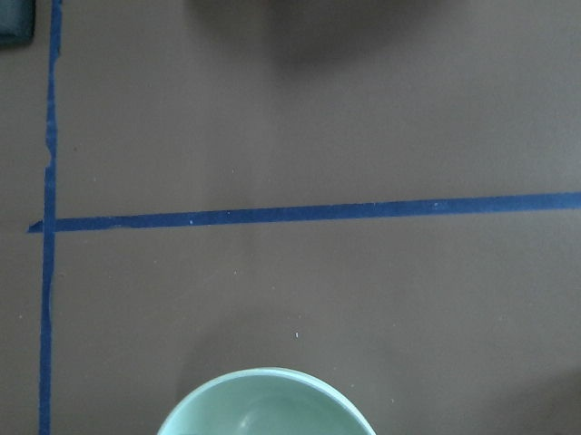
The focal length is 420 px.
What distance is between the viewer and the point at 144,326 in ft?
0.967

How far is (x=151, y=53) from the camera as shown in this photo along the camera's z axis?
1.021ft

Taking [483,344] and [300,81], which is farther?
[300,81]

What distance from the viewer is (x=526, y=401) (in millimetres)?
249

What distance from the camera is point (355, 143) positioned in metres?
0.279

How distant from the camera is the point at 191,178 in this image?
29.8 centimetres

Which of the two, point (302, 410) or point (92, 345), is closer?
point (302, 410)

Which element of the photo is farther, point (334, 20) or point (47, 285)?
point (47, 285)

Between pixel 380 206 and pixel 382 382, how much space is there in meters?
0.112

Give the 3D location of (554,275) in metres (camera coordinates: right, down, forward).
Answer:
(0.158, 0.036, 0.252)

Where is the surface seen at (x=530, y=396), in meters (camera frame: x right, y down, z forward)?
(0.142, 0.108, 0.249)

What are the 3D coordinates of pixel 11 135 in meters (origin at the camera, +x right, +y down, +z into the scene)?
(-0.219, -0.063, 0.327)

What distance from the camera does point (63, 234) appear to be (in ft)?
1.025

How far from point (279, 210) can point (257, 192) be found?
0.065 ft

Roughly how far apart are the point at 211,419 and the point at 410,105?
236 millimetres

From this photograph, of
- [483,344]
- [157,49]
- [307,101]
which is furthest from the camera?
[157,49]

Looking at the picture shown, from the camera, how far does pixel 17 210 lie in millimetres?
321

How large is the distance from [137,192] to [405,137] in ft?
0.627

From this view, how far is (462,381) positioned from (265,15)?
0.276m

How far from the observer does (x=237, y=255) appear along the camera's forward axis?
0.287 meters

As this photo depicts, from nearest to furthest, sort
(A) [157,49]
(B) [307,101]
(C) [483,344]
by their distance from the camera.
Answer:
1. (C) [483,344]
2. (B) [307,101]
3. (A) [157,49]

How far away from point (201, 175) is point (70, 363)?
0.546 feet

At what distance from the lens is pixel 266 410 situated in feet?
0.878
